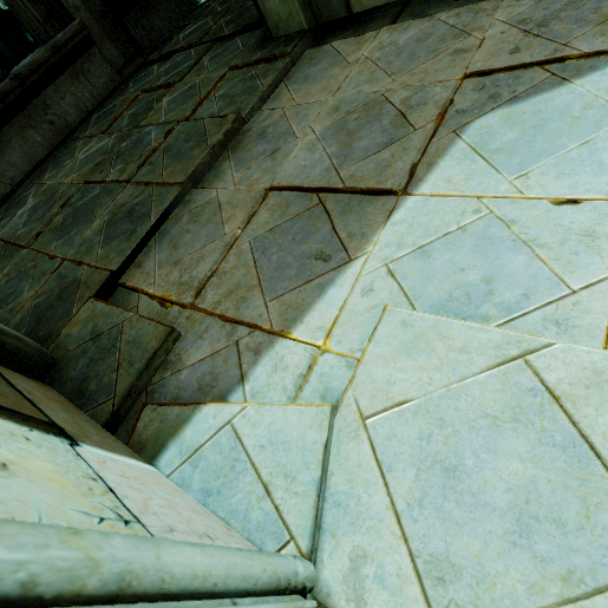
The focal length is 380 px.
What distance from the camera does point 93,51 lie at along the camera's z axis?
196 inches

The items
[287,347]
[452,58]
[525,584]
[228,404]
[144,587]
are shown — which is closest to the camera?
[144,587]

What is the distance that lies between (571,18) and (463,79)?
578 mm

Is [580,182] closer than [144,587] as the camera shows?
No

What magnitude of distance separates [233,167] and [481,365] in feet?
7.45

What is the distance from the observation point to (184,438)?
1464mm

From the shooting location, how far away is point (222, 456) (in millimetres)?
1345

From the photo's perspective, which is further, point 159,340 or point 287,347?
point 159,340

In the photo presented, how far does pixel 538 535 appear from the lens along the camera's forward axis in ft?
2.87

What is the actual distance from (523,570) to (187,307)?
5.87ft

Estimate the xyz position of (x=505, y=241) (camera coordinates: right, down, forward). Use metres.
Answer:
(0.79, -0.24, 1.46)

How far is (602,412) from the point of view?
959 millimetres

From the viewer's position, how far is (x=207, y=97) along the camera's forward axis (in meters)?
3.67

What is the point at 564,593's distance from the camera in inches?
31.5

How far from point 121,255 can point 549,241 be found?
2.45 m

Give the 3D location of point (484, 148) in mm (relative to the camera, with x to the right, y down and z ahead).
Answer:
(863, -739, 1811)

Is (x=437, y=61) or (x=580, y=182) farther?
(x=437, y=61)

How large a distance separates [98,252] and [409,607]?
2.78 metres

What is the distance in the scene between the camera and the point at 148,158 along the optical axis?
335 cm

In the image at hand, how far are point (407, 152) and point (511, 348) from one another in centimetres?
126

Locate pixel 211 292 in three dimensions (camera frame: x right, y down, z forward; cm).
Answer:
(-50, -6, 207)

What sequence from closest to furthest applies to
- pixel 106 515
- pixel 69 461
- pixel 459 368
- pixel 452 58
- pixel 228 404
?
pixel 106 515
pixel 69 461
pixel 459 368
pixel 228 404
pixel 452 58

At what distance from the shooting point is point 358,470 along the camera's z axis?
3.75ft
